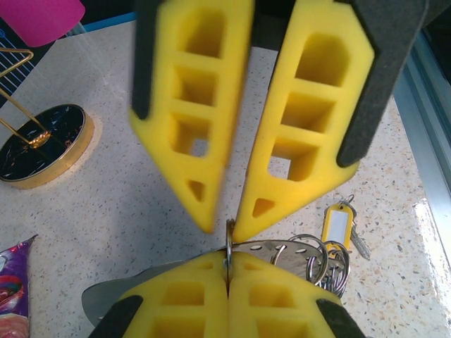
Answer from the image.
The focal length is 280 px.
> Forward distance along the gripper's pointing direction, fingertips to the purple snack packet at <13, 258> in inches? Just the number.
5.7
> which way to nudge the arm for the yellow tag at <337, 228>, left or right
right
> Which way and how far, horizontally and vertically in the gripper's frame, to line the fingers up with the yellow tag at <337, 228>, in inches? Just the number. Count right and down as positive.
[3.7, 3.2]
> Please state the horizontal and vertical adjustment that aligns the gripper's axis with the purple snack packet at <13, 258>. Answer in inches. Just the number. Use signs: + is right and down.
[-9.1, 5.8]
